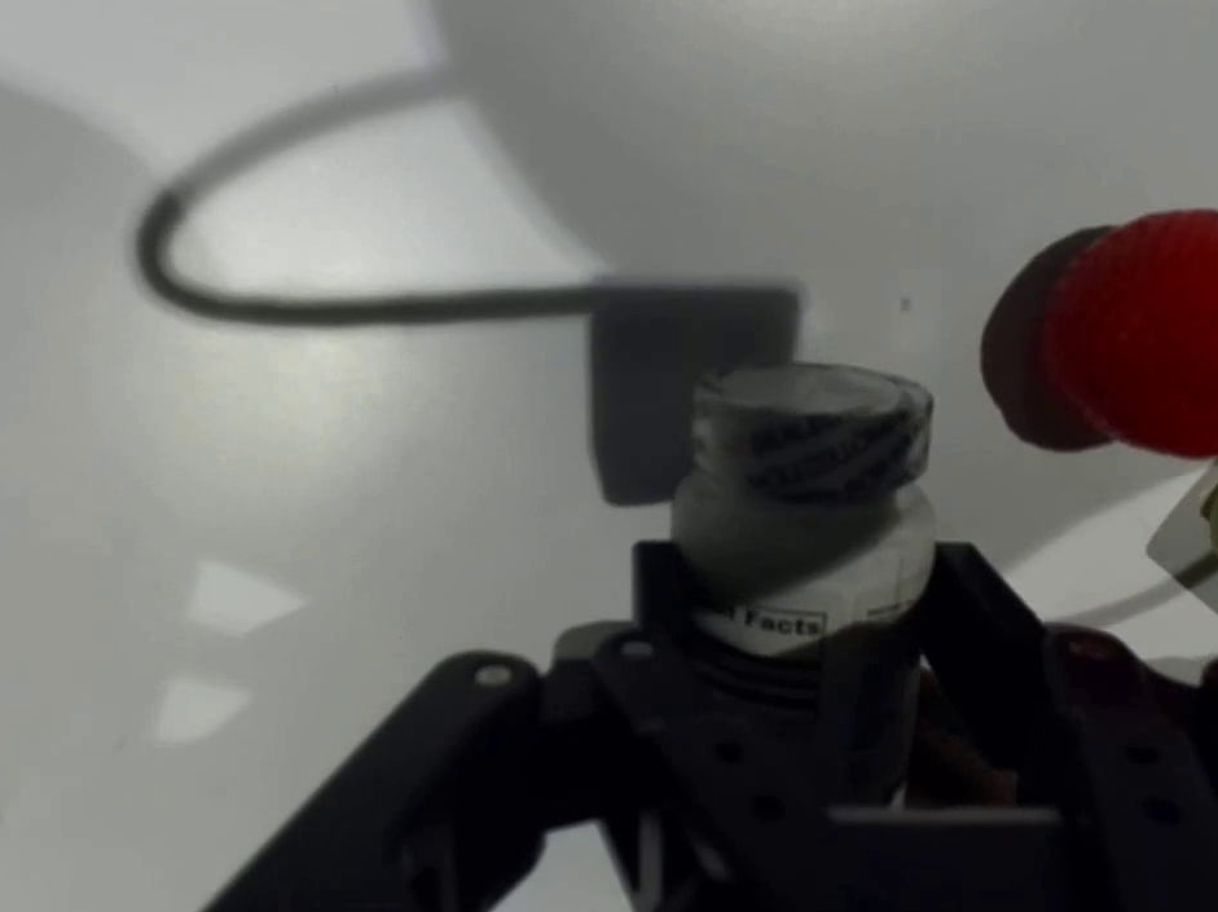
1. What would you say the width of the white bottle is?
4.1cm
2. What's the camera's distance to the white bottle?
14.4cm
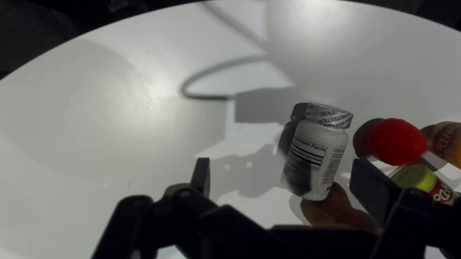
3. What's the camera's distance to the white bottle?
22.4cm
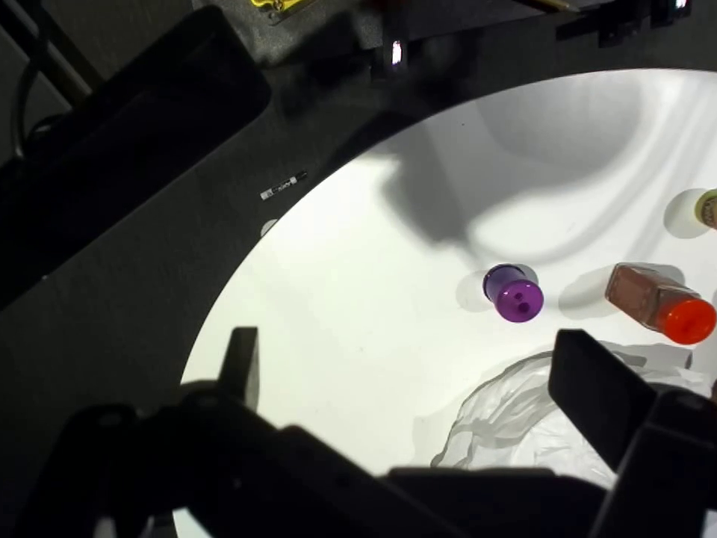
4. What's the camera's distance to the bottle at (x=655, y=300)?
51.9cm
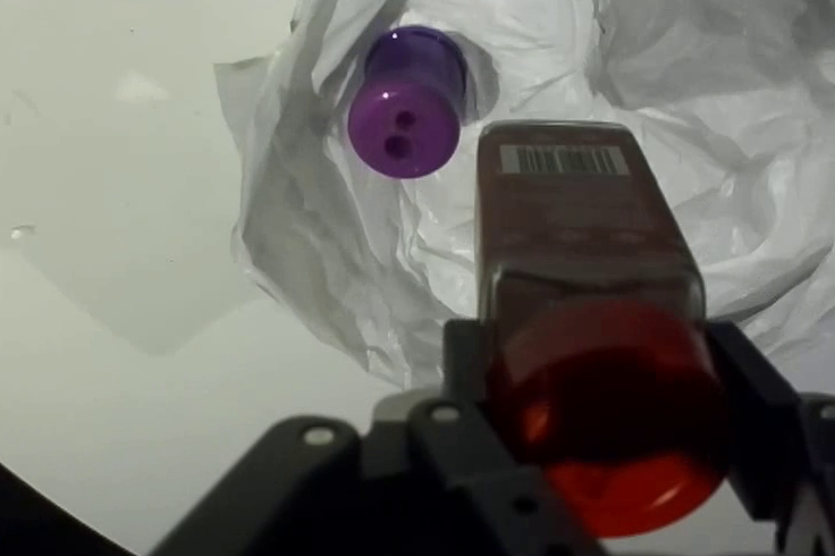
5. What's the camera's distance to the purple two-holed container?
32.6cm
